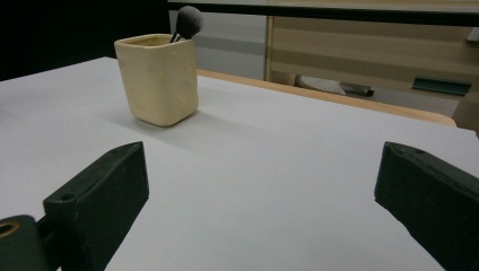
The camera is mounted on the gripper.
> What's the grasp width for the cup? No need to be exact.
4 inches
> Estimate the distance between the camera and the cup. No need to be exact.
11 inches
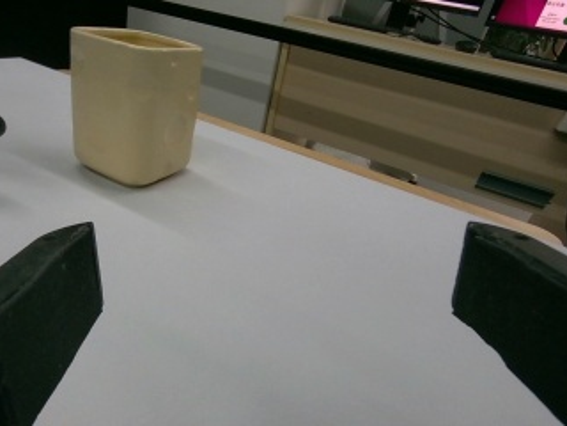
> Estimate the distance between the camera and the cup. No need to be exact.
10 inches
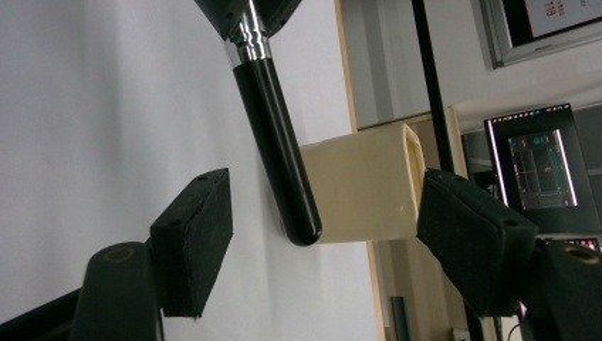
> Estimate the distance between the camera and the black handle. No need to be exact.
5 inches
